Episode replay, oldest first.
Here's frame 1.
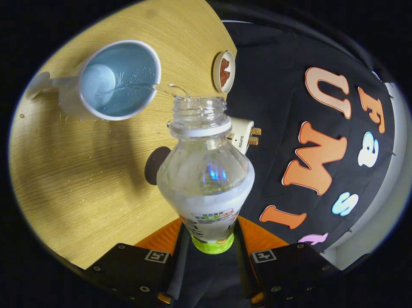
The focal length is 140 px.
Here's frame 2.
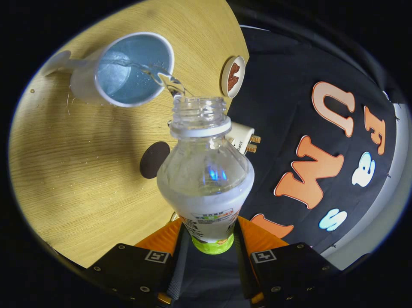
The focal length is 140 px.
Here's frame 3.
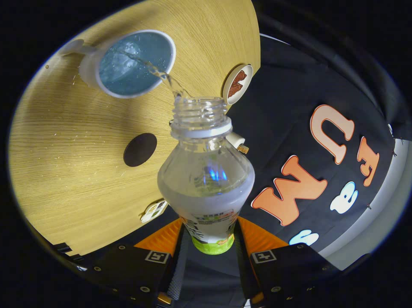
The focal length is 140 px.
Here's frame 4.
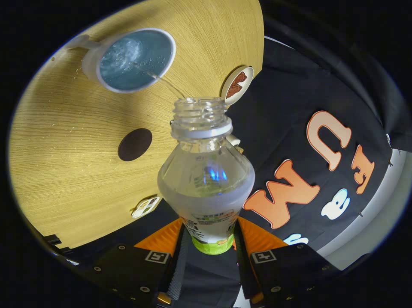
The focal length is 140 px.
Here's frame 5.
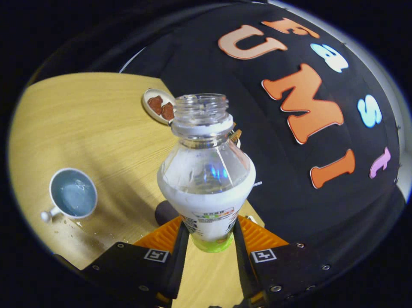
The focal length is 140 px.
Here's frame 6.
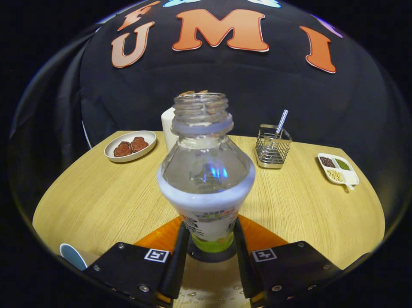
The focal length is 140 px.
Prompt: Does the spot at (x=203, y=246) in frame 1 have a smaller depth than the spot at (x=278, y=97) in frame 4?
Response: Yes

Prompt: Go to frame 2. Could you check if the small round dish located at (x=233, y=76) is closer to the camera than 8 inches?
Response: No

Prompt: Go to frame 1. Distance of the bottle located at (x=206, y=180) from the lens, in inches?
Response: 2.8

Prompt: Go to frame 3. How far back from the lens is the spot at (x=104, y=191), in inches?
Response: 11.4

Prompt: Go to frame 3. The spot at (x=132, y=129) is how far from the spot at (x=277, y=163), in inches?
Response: 23.3

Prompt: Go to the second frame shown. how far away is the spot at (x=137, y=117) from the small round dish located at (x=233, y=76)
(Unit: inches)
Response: 16.6

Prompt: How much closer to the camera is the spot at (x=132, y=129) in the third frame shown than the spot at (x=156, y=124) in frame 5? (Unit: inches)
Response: 8.2

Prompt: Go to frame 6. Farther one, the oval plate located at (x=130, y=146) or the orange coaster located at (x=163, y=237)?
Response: oval plate

